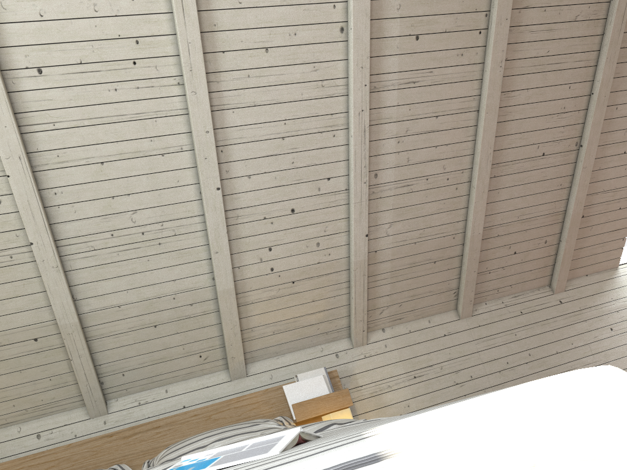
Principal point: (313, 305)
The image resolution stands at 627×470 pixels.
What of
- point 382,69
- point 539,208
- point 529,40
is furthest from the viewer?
point 539,208

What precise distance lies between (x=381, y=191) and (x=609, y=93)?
1.16m

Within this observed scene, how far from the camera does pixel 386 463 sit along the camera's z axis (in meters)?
0.53

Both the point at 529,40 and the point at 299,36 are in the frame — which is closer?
the point at 299,36

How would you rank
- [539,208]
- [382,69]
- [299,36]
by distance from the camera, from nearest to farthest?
[299,36] < [382,69] < [539,208]

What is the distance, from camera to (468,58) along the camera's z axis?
2.13 meters

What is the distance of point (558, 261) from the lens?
285cm

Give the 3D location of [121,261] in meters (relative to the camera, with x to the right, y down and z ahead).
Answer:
(-0.72, -0.16, 2.01)

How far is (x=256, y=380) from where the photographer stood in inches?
95.9

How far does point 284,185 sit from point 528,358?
1584mm

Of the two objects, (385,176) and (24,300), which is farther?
(385,176)

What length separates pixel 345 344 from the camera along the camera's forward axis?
8.47ft

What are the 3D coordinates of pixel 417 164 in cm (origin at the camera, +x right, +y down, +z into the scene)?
(44, -60, 228)

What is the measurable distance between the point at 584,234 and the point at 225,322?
1955 mm

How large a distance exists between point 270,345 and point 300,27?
1.29 metres

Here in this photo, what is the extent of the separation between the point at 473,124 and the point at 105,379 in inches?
73.9

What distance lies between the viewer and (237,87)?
187 centimetres

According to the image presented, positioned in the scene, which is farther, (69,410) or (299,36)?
(69,410)

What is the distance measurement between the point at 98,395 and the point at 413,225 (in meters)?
1.53

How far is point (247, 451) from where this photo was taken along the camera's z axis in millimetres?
793

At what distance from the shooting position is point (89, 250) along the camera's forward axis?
76.6 inches

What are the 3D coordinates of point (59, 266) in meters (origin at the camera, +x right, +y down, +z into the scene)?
(-0.89, -0.14, 1.90)

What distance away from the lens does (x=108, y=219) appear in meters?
1.92
